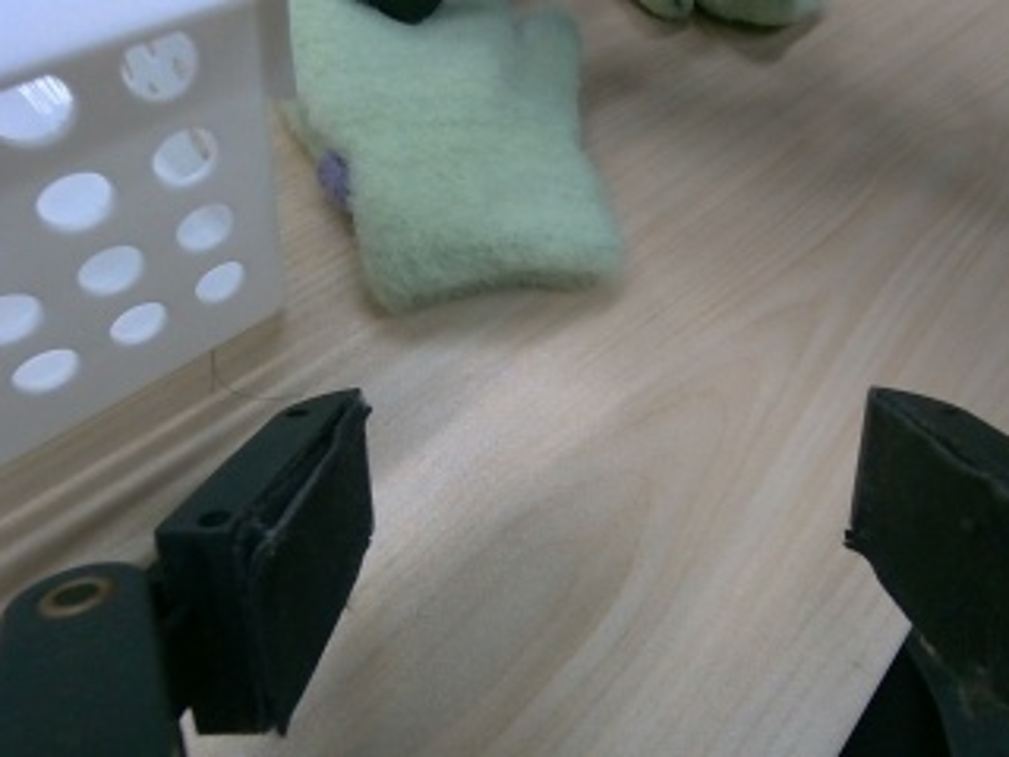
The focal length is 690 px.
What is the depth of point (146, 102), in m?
0.085
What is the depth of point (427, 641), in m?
0.122
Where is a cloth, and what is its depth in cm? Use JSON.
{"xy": [461, 149], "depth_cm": 15.7}
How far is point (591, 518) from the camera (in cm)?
14.1
